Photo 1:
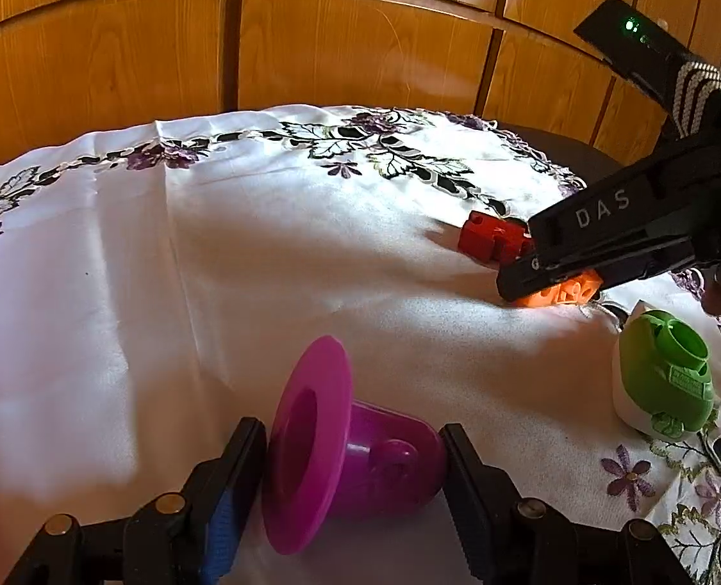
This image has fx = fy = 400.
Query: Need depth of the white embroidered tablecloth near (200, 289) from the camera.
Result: 6.3 inches
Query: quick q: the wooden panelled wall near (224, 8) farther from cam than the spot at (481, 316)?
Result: Yes
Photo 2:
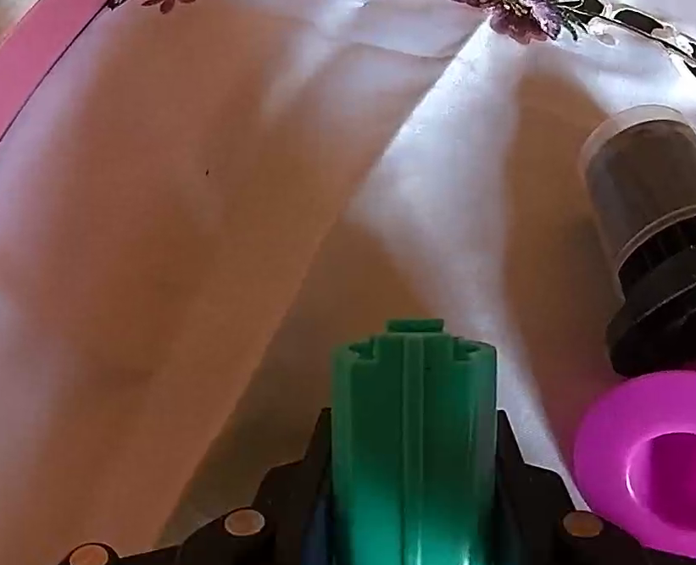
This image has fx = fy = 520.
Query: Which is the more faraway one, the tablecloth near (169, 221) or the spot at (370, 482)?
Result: The tablecloth near (169, 221)
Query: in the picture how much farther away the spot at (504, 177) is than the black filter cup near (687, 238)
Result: 2.1 inches
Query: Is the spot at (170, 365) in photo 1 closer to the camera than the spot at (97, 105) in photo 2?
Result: Yes
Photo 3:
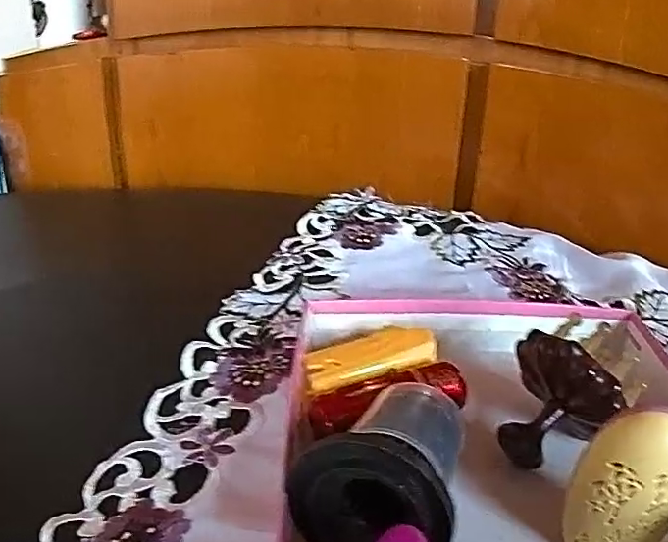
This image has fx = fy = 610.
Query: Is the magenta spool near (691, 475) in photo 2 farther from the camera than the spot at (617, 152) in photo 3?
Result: No
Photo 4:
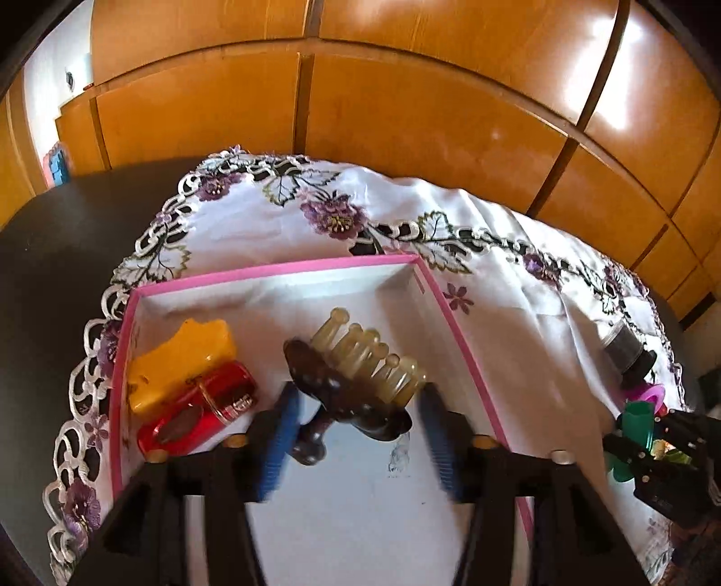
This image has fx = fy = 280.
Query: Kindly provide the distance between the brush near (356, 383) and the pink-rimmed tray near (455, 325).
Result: 3.0 inches
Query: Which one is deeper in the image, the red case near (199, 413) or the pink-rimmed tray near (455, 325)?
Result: The pink-rimmed tray
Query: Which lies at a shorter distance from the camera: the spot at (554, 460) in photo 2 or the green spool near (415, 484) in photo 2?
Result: The green spool near (415, 484) in photo 2
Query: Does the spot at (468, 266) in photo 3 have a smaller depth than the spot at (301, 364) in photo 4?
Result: No
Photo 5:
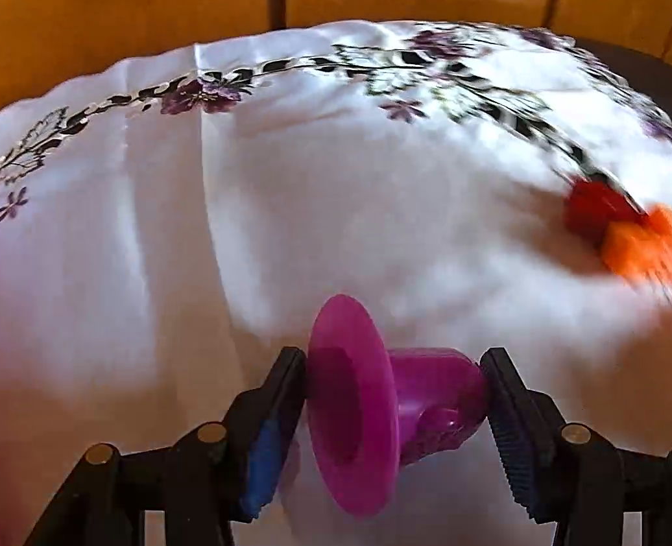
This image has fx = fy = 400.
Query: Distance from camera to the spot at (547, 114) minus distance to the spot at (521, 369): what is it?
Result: 4.3 inches
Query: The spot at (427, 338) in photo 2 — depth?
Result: 3.4 inches
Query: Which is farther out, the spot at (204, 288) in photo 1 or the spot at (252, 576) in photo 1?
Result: The spot at (204, 288) in photo 1
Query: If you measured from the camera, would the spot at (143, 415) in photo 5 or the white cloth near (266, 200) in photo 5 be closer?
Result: The spot at (143, 415) in photo 5
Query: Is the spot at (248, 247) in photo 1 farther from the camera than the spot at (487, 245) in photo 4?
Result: No
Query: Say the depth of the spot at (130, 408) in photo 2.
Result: 4.8 inches
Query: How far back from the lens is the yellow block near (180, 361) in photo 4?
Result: 4.4 inches
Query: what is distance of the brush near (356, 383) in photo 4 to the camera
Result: 3.7 inches
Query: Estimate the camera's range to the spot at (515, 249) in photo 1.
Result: 8.2 inches
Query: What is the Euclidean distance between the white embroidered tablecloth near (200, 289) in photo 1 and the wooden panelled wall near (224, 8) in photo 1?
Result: 14.2 inches
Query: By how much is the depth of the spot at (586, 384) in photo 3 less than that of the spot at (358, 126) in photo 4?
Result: 2.7 inches
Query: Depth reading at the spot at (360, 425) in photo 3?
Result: 8.0 inches
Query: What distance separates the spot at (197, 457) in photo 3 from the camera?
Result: 9.8 inches
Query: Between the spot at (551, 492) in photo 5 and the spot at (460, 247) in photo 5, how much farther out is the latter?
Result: 4.3 inches
